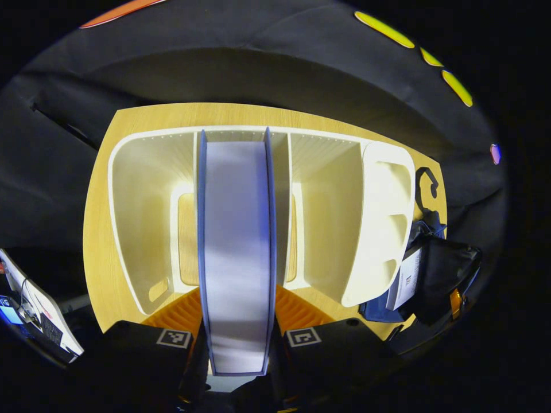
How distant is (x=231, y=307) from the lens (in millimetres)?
92

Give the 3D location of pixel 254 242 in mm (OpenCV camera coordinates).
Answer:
(-12, 24, 103)

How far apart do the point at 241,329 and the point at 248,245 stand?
0.210ft

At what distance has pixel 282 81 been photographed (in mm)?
255

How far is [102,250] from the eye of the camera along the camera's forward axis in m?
0.207

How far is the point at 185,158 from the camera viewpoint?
16.9cm

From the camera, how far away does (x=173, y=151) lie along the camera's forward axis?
148 millimetres

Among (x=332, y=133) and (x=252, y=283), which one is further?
(x=332, y=133)

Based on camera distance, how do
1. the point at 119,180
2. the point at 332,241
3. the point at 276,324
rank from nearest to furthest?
1. the point at 276,324
2. the point at 119,180
3. the point at 332,241

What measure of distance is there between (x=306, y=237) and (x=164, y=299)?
0.254 metres

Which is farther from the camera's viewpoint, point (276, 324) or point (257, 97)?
point (257, 97)

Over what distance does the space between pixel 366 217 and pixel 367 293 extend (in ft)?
0.391

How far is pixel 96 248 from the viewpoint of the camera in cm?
20.3

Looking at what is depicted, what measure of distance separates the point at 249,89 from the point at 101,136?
20.40 inches

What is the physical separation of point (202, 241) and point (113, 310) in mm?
352

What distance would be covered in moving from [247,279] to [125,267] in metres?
0.117

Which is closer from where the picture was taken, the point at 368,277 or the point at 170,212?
the point at 368,277

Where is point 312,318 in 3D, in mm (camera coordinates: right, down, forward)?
(26, 75, 89)

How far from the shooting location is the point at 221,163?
108 millimetres

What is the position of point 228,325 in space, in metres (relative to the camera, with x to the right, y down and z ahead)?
(-0.025, 0.085, 0.088)

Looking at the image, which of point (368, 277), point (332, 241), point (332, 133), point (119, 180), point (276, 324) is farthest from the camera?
point (332, 241)

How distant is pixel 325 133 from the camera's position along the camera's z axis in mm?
152

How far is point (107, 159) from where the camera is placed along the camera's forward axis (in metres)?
0.229
